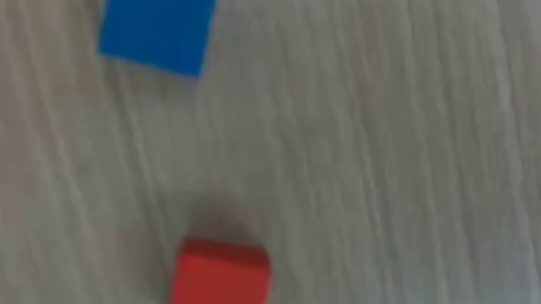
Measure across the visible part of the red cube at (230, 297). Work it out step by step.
True size ≈ 2.4 cm
Endpoints: (173, 288), (264, 303)
Size in pixels = √((264 - 173)² + (303 - 288)²) = 92 px
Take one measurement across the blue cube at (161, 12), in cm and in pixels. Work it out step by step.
True size ≈ 2.5 cm
Endpoints: (107, 1), (210, 22)
Size in pixels = √((210 - 107)² + (22 - 1)²) = 105 px
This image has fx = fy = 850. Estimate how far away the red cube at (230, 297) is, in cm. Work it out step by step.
Distance from the camera = focal length · true size / size in pixels = 850 · 2.4 / 92 = 22.2 cm
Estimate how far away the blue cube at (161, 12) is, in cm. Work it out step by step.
Distance from the camera = focal length · true size / size in pixels = 850 · 2.5 / 105 = 20.2 cm
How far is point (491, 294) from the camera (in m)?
0.25
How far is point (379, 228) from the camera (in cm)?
24.7
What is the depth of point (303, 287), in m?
0.25
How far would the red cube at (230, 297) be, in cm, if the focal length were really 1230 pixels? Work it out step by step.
Distance from the camera = focal length · true size / size in pixels = 1230 · 2.4 / 92 = 32.1 cm
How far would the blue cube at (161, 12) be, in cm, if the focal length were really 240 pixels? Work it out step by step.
Distance from the camera = focal length · true size / size in pixels = 240 · 2.5 / 105 = 5.7 cm
